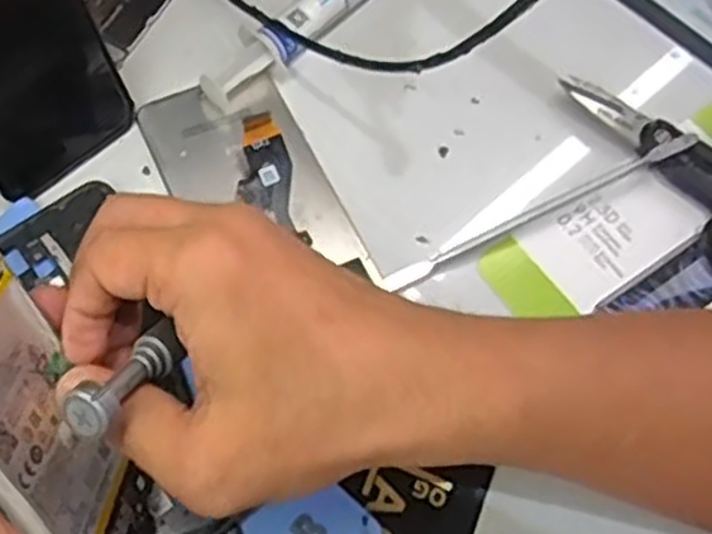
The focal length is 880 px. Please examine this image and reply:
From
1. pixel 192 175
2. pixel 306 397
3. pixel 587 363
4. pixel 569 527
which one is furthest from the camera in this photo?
pixel 192 175

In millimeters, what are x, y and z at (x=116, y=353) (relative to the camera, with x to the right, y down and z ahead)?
(-91, 33, 329)

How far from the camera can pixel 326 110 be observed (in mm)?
445

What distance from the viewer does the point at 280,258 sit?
0.916 feet

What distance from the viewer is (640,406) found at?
303 mm

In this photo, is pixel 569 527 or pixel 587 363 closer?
pixel 587 363

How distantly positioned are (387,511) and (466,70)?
0.221 metres

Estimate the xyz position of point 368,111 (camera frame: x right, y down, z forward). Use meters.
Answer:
(0.006, -0.080, 0.447)

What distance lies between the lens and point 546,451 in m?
0.298

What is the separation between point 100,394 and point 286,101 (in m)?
0.222

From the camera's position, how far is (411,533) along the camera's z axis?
0.370 meters

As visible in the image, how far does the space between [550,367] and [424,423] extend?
0.048m

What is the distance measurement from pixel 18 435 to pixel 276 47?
0.776 feet

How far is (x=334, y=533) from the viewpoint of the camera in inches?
14.17

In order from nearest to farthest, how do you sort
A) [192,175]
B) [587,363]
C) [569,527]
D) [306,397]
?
1. [306,397]
2. [587,363]
3. [569,527]
4. [192,175]

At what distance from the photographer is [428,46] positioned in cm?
46.7

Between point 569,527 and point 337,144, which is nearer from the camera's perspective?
point 569,527

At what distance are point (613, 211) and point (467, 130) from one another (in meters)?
0.079

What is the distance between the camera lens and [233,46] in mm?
446

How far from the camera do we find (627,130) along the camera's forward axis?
0.442 meters

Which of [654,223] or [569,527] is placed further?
[654,223]

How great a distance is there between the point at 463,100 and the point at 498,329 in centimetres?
18.0

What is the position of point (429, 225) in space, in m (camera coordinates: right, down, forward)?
(0.034, -0.020, 0.425)
